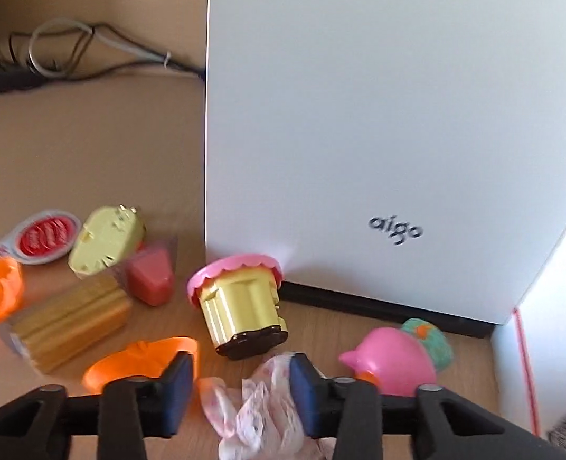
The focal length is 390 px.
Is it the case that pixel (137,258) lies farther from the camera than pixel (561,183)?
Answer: Yes
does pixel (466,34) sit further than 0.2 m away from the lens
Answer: No
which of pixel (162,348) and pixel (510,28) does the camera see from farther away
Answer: pixel (162,348)
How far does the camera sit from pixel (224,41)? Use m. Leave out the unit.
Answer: 0.173
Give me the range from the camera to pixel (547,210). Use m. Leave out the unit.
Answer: 0.184
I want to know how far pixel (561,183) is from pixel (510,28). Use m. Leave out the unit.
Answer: 0.085
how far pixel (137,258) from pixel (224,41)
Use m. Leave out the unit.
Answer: 0.131
